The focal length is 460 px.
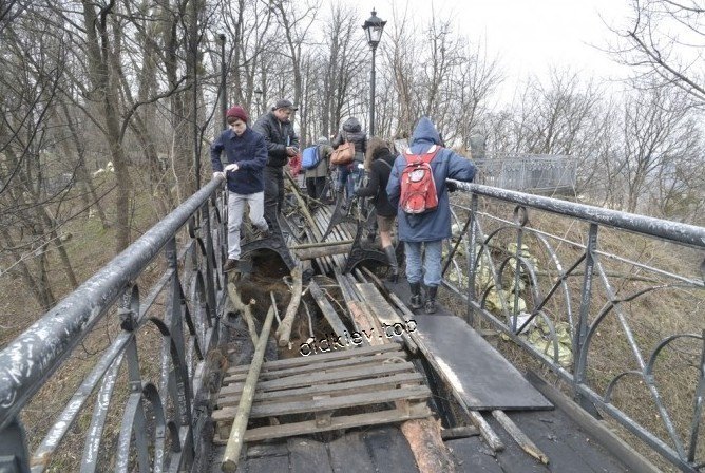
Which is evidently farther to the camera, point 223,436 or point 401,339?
point 401,339

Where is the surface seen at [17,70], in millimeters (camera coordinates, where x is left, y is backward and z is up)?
(4777, -6531, 2370)

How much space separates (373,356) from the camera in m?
3.02

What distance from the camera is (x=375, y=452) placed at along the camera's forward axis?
224 cm

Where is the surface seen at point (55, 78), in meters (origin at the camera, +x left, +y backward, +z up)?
(3.82, -5.90, 2.03)

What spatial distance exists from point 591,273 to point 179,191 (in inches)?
337

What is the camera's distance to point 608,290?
2.30 m

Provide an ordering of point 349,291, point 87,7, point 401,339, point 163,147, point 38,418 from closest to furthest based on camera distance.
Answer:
1. point 401,339
2. point 349,291
3. point 38,418
4. point 87,7
5. point 163,147

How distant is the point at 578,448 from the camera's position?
228cm

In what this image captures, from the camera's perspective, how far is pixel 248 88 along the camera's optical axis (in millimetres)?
19500

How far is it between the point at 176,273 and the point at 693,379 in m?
8.11

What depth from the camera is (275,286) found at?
5082mm

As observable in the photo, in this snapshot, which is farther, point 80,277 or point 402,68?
point 80,277

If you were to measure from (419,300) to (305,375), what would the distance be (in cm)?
165

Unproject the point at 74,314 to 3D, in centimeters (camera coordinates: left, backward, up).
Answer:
(56, -93, -16)

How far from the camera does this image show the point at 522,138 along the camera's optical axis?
2047 centimetres

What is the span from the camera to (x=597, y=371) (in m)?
6.88

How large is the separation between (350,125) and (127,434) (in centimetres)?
680

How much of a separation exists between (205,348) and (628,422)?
2412 mm

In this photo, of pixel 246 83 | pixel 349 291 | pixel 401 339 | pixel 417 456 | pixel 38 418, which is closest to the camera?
pixel 417 456

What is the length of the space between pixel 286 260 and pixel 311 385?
8.48ft

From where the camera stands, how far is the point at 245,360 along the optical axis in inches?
133

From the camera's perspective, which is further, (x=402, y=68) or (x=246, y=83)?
(x=246, y=83)
